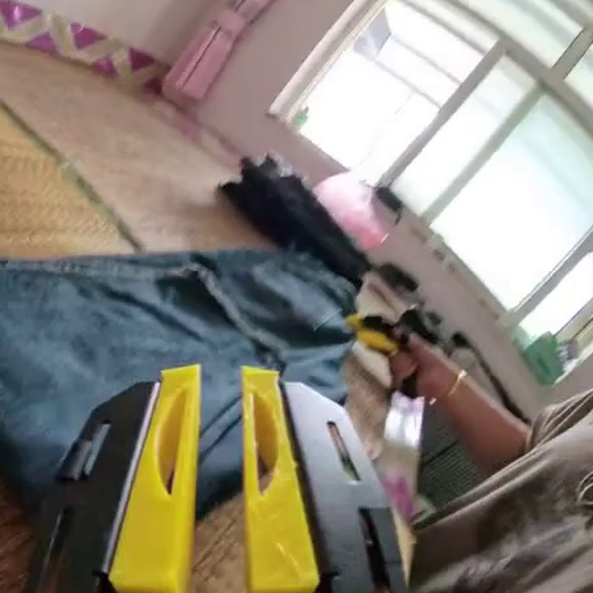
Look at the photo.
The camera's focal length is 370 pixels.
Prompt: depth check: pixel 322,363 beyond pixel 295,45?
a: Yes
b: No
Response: b: No

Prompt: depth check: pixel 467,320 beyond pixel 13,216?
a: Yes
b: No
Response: a: Yes

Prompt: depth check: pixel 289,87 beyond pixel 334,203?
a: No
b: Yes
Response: b: Yes

